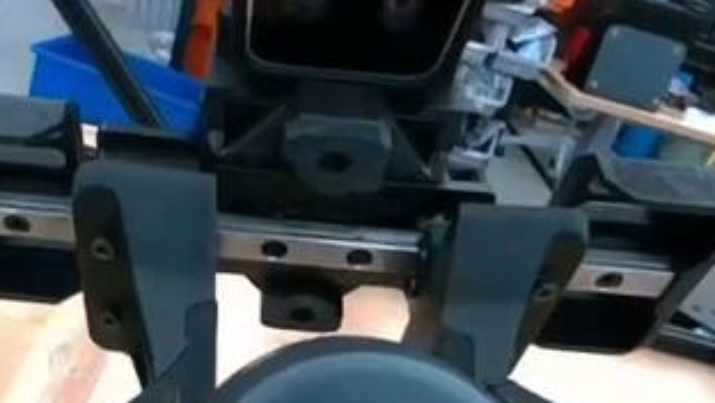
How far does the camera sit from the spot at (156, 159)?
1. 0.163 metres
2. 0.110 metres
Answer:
1
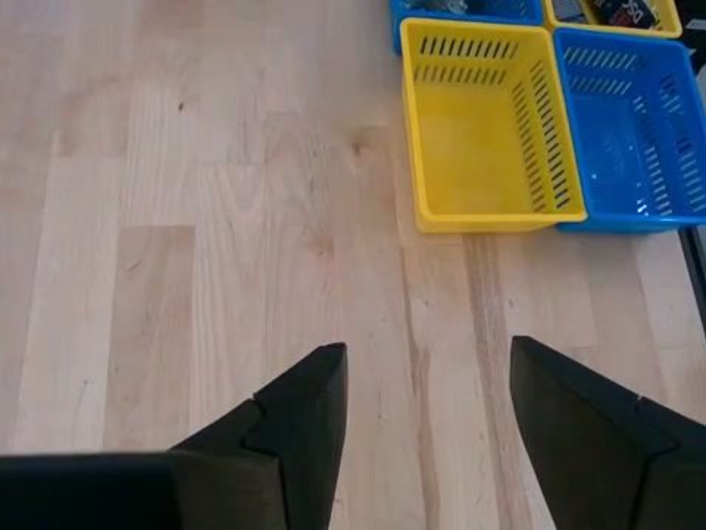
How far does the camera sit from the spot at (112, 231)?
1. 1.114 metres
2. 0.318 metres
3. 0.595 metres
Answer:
2
